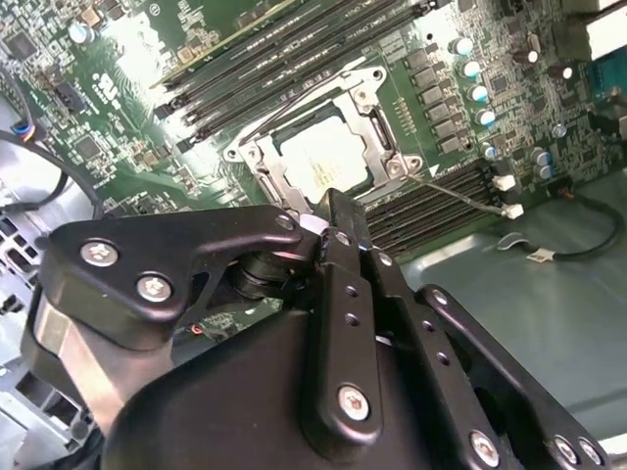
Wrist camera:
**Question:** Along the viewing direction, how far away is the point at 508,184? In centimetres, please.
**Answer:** 22.3

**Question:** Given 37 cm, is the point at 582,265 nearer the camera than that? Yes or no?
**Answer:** Yes

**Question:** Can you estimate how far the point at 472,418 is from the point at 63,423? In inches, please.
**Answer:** 10.2

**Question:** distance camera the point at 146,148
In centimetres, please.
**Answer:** 23.3

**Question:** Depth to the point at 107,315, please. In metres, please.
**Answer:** 0.066

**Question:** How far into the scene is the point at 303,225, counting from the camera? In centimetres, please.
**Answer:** 13.2

